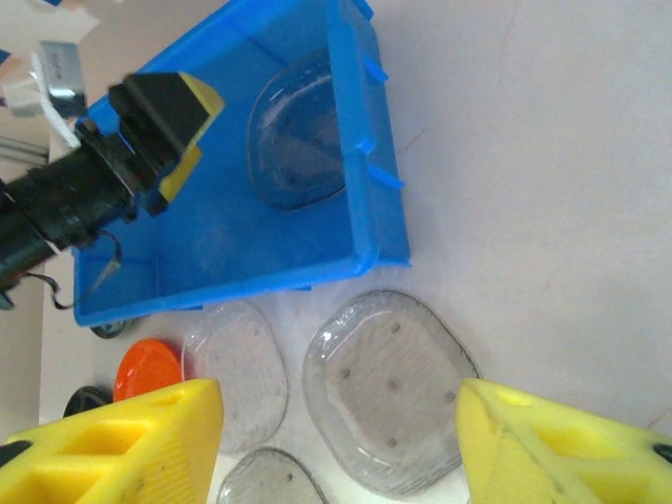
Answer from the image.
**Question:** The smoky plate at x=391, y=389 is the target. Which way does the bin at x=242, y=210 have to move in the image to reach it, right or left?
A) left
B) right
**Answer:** B) right

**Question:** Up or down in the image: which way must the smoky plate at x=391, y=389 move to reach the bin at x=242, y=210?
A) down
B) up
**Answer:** B) up

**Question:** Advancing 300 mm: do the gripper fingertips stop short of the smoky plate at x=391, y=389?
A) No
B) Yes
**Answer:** A) No

